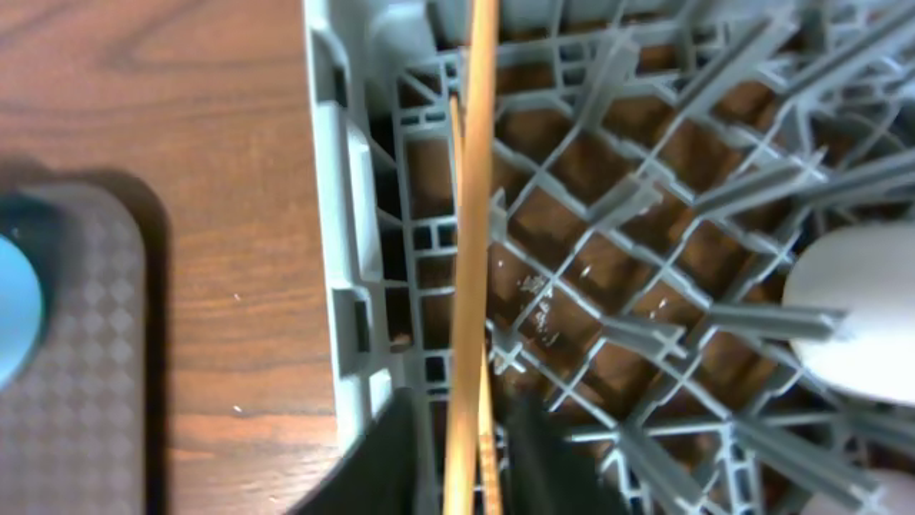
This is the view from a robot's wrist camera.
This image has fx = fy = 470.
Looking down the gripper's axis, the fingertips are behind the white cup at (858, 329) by 7.1 cm.
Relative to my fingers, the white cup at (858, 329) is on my right.
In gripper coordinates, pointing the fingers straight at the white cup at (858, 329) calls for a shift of 14.8 cm right and 2.3 cm down.
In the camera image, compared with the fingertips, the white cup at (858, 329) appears higher.
